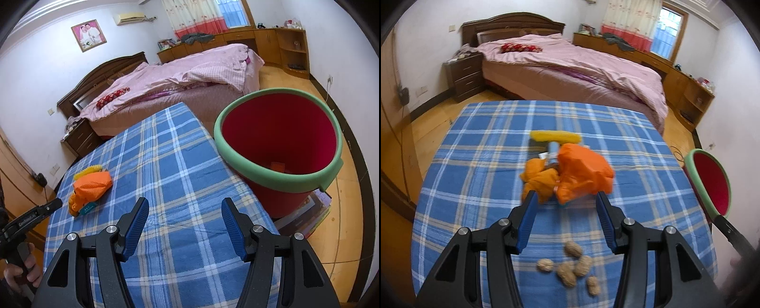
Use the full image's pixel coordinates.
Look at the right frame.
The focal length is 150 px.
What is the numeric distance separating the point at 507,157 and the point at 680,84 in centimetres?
308.1

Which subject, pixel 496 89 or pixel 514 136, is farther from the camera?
pixel 496 89

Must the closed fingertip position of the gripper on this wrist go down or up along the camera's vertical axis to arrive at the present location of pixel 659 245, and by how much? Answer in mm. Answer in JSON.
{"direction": "down", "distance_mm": 17}

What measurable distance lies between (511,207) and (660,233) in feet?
0.577

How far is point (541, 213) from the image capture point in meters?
0.180

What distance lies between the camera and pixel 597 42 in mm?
2457

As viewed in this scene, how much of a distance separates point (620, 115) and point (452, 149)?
1.406ft

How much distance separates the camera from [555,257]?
0.145m

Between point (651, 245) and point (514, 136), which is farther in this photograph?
point (514, 136)

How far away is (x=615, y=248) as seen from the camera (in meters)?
0.063

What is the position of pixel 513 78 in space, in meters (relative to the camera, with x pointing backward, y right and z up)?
(-1.107, -0.495, 0.707)

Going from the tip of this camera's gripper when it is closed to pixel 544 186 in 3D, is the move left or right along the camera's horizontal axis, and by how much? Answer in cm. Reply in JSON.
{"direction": "left", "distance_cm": 2.8}

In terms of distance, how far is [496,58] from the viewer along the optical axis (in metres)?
1.103

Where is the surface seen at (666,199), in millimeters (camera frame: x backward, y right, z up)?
(-220, 182, -81)

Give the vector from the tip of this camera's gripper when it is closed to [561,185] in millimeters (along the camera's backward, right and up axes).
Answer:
(-44, -9, 0)

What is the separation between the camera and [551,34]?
6.374 feet

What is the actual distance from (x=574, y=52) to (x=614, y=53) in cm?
165.9

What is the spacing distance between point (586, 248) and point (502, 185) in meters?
0.146

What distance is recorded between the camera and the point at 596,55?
58.83 inches

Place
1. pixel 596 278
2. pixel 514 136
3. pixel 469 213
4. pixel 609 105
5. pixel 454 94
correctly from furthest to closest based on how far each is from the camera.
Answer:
pixel 454 94
pixel 609 105
pixel 514 136
pixel 469 213
pixel 596 278

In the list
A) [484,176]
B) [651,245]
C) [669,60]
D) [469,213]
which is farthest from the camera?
[669,60]

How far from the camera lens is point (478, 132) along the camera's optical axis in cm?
26.0

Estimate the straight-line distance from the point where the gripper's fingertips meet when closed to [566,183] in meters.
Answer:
0.046

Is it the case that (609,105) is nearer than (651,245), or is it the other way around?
(651,245)

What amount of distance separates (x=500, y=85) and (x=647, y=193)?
1.549 meters

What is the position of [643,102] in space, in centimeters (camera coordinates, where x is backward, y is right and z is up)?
(-73.4, 43.6, 32.0)

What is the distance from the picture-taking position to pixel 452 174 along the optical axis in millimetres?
187
